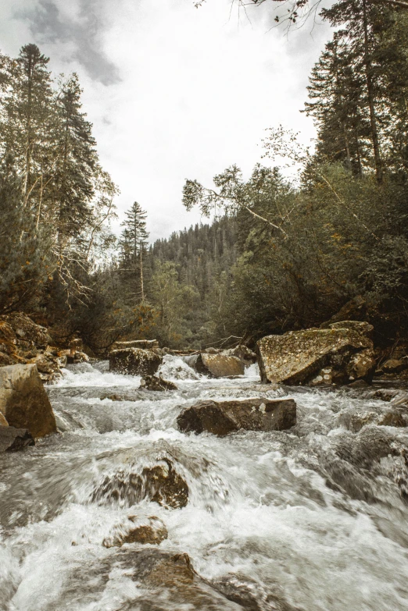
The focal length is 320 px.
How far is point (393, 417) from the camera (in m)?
4.48
